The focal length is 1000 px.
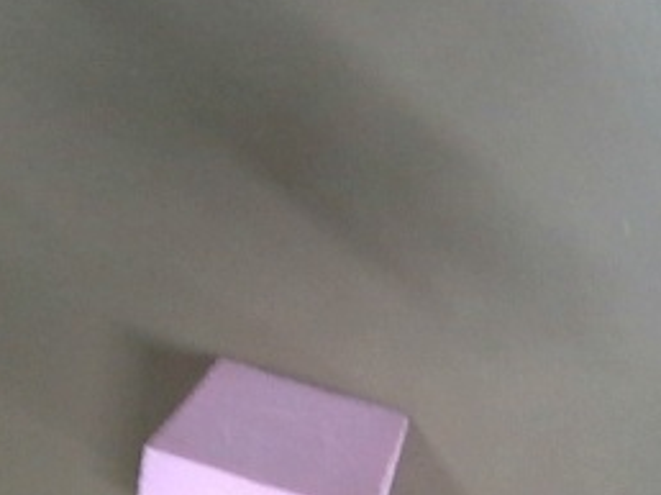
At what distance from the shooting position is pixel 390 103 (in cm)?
28.1

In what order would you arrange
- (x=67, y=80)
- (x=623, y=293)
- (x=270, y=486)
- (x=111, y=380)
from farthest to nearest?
(x=111, y=380)
(x=67, y=80)
(x=623, y=293)
(x=270, y=486)

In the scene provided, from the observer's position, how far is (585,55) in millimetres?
264

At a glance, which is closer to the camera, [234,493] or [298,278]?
[234,493]

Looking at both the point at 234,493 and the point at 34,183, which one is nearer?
the point at 234,493

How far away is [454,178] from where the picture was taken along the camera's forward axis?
28.3 centimetres

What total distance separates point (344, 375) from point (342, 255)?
40mm

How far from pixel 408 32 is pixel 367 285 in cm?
7.6

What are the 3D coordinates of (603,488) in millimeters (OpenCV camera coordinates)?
(85, 75, 301)

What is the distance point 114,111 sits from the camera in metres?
0.301

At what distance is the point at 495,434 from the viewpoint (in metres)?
0.304

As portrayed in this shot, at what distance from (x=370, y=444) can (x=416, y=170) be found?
0.263 ft

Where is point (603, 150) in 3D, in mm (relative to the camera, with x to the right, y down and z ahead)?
(76, -27, 270)

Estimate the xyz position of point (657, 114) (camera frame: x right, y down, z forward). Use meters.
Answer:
(0.089, -0.036, 0.264)

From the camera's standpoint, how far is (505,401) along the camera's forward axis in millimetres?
300

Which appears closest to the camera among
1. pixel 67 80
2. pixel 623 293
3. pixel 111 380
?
pixel 623 293

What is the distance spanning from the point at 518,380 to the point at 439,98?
8.8cm

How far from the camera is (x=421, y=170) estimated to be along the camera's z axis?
0.933 ft

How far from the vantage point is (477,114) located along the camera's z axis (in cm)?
27.6

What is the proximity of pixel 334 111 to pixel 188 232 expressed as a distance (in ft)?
0.198

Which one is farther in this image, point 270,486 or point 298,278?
point 298,278

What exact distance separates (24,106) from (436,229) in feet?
0.427

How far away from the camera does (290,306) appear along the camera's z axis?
307 mm
